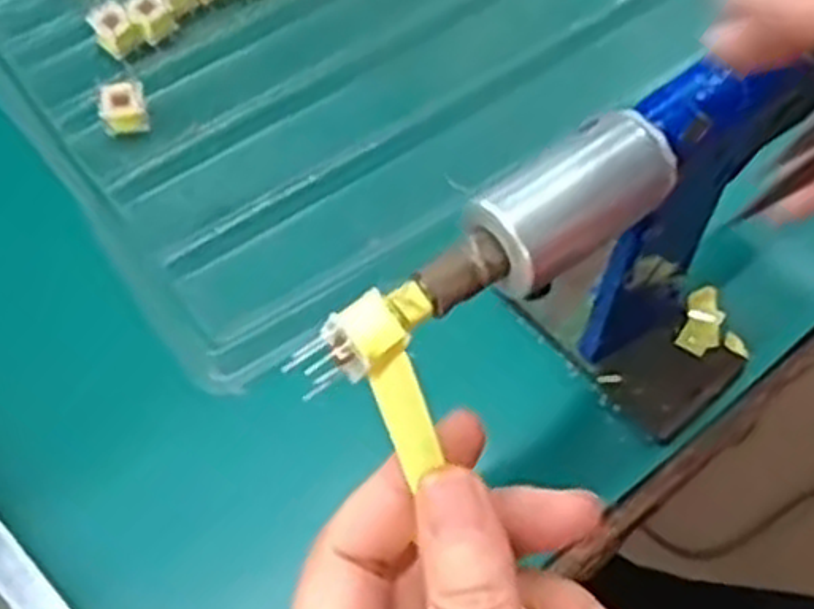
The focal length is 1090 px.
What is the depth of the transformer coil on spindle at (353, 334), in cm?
22.3
